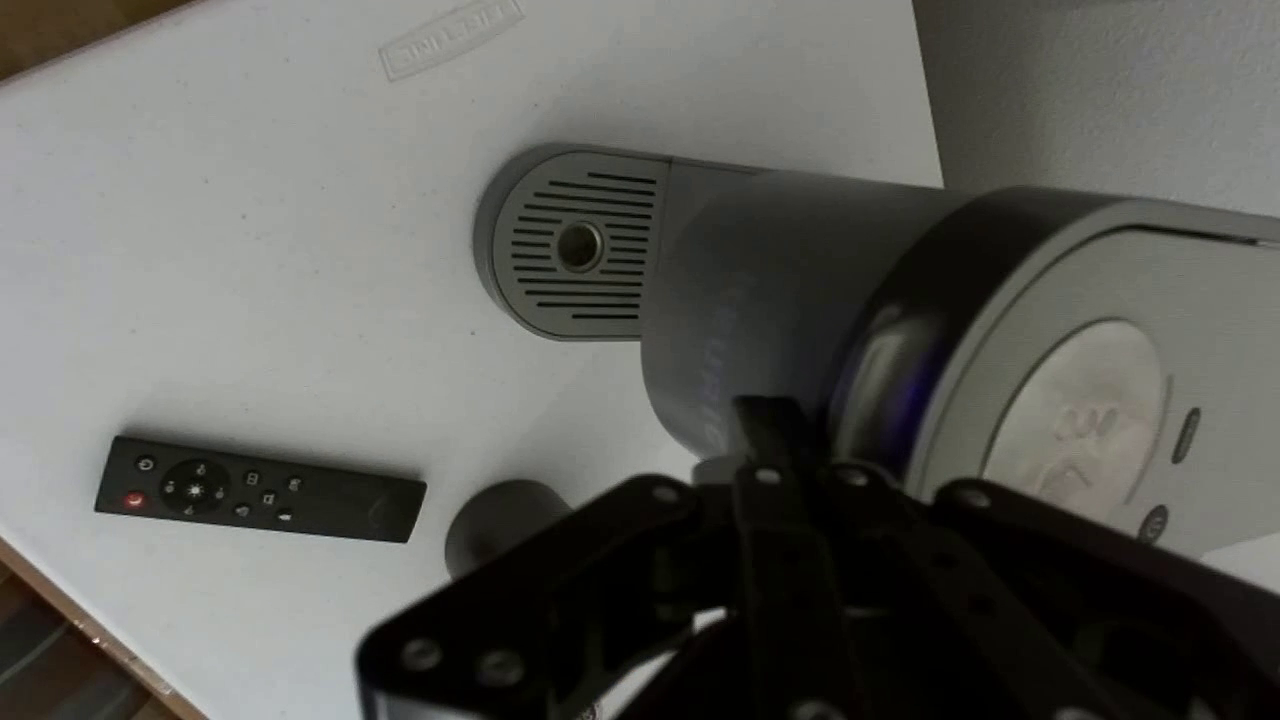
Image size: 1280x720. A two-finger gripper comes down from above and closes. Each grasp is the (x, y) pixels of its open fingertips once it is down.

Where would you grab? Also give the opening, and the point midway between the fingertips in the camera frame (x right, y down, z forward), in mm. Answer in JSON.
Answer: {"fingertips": [[260, 540], [292, 438]], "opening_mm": 60, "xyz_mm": [-195, 68, 393]}

